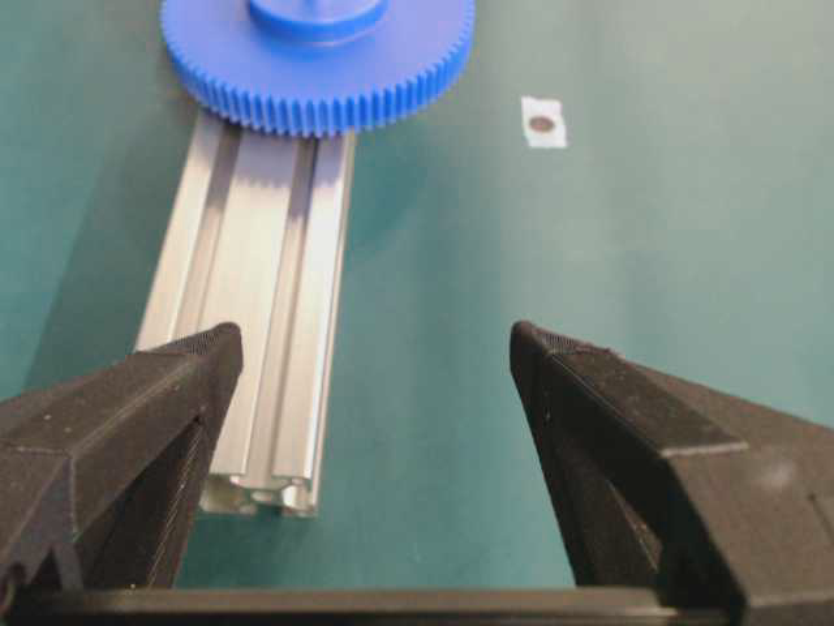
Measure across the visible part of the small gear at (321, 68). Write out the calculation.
Physical size ≈ 10.8 cm
Opposite edges: (176, 68), (463, 68)
Size in pixels = 463 − 176 = 287 px
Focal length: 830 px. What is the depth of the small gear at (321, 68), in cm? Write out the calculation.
Depth = focal length × physical size ÷ size in pixels = 830 × 10.8 ÷ 287 = 31.2 cm
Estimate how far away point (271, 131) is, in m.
0.307
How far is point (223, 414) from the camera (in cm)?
15.6
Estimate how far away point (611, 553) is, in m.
0.125
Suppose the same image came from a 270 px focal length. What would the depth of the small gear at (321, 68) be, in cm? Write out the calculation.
Depth = focal length × physical size ÷ size in pixels = 270 × 10.8 ÷ 287 = 10.2 cm
